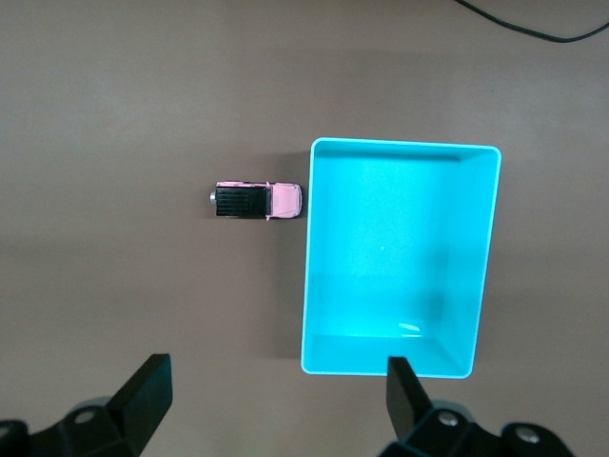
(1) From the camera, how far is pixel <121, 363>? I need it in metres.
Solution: 0.591 metres from the camera.
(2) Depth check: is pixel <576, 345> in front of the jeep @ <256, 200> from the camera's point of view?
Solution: no
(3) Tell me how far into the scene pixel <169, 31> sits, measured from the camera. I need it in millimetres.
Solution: 509 millimetres or so.
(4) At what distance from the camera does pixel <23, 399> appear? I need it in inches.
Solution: Estimated at 23.6 inches.
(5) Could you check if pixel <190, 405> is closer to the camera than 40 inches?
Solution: yes
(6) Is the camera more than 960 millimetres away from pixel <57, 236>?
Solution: no
